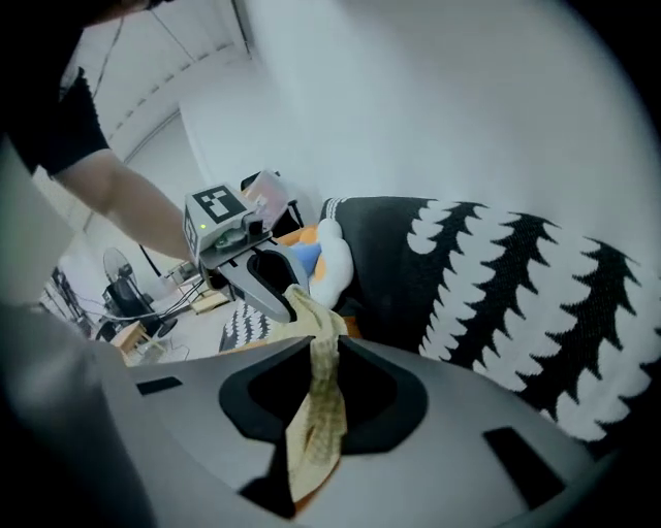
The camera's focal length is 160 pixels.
Camera-to-pixel (194, 324) range? -> about 1457 millimetres
Where along the depth axis is pixel (254, 321), counting from the camera? -> about 497 millimetres
which one closer to camera, pixel (366, 189) or pixel (194, 186)? -> pixel (366, 189)
Which is farther away in this picture, pixel (264, 175) or pixel (227, 194)? -> pixel (264, 175)
i need the depth for pixel (217, 330) -> about 1242 millimetres
